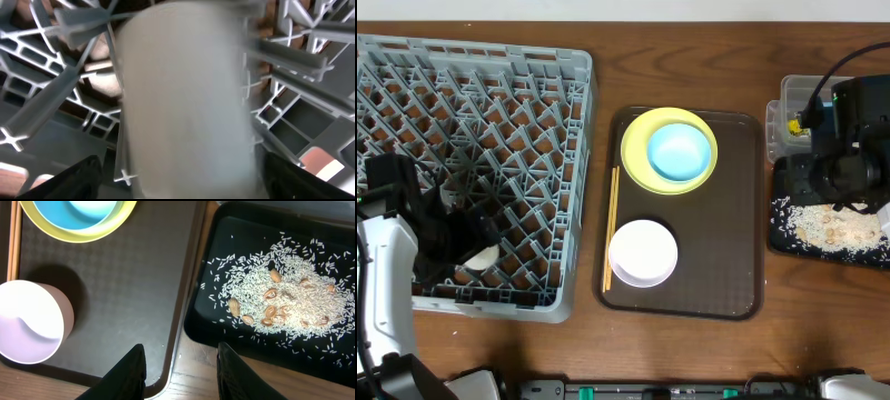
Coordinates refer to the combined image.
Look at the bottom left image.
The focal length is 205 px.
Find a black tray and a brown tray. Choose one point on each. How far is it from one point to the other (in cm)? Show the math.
Black tray: pixel (205, 321), depth: about 30.7 cm
Brown tray: pixel (135, 299), depth: about 31.2 cm
Gap across the image: about 11.1 cm
Depth gap = 31.2 - 30.7 = 0.5 cm
Total distance = sqrt(gap across the image^2 + depth gap^2) = sqrt(11.1^2 + 0.5^2) = 11.1 cm
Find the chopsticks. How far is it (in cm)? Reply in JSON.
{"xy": [12, 237], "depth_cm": 31.1}
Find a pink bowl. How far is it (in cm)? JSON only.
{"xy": [25, 321], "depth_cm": 32.8}
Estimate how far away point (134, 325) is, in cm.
31.7
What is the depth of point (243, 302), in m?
0.298
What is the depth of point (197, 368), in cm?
31.9
